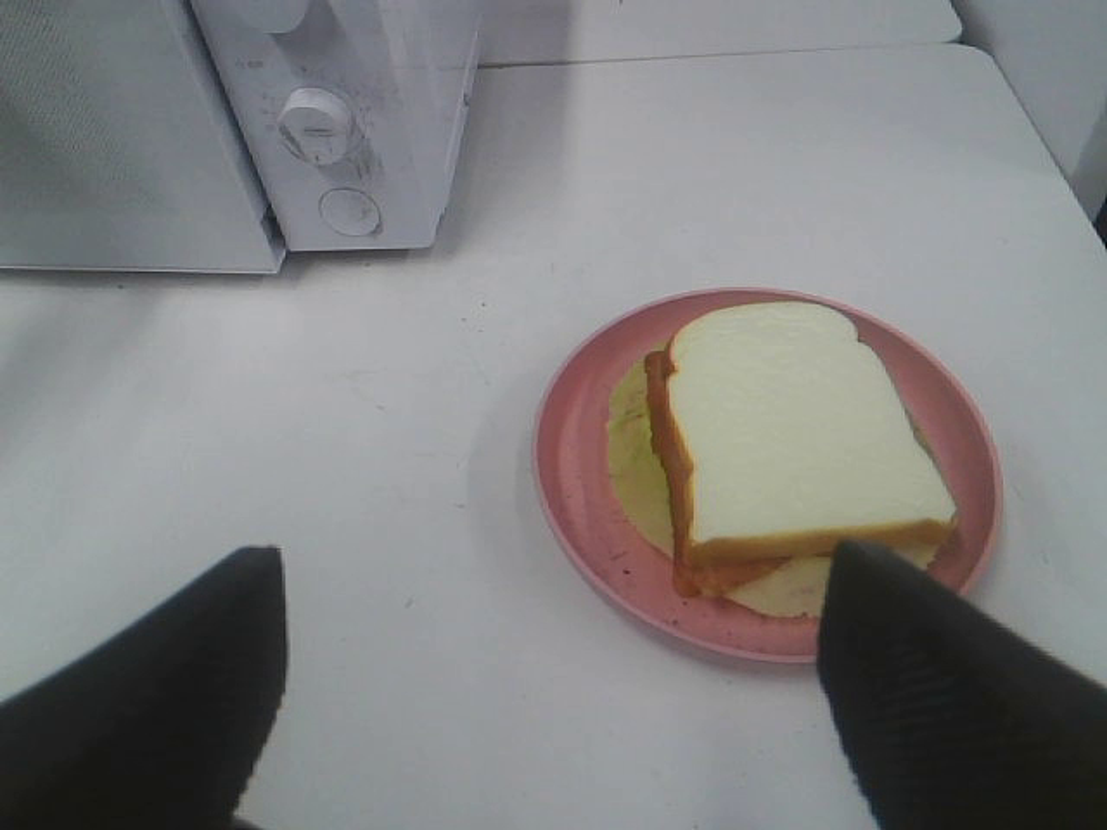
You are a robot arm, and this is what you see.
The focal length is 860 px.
> The pink plate at [616, 561]: which way does the microwave at [220, 137] have to move to get there, right or left?
right
> If the robot picked up the round button at [351, 215], which horizontal direction would it need to carry it to reach the pink plate at [616, 561]?
right
> Is the round button at [351, 215] narrow enough for a 0.02 meters grip?
no
> The pink plate at [616, 561] stays where it is. Does the microwave at [220, 137] need to move up or down in the image to get there?
down
> When the pink plate at [616, 561] is moved to the round button at [351, 215], is the motion up or down in the image?
up
